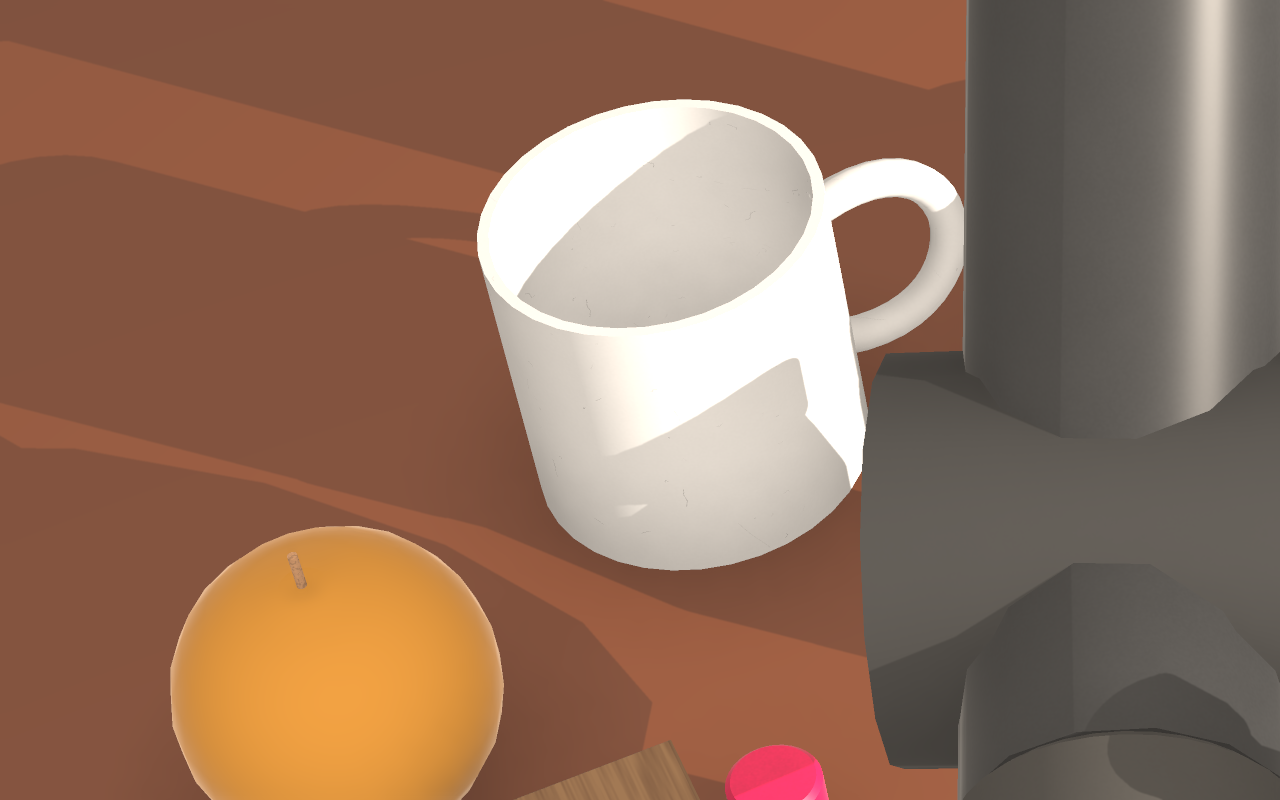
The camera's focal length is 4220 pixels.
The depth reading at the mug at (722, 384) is 104.5 cm.
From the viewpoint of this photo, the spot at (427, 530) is 111.5 cm away.
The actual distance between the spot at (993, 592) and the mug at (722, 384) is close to 20.0 cm.
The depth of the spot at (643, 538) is 108.3 cm.
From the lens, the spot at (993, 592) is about 85.7 cm away.
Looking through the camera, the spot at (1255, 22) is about 85.7 cm away.
